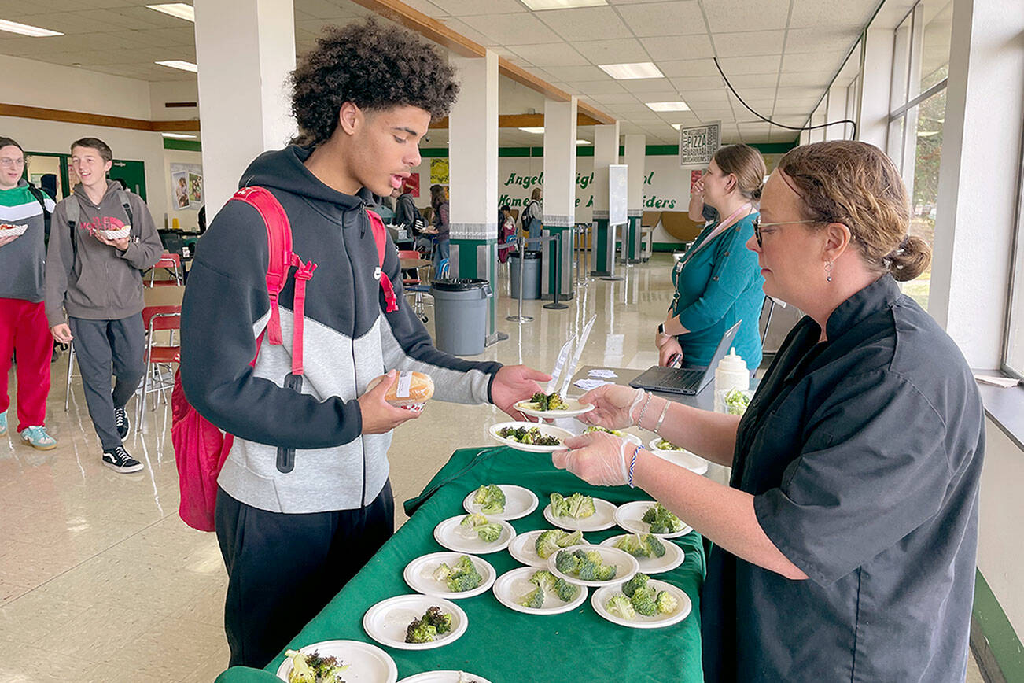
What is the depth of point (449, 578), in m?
1.408
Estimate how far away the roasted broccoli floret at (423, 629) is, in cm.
119.7
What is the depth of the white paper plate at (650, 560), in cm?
150.8
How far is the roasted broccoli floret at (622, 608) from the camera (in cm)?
130.7
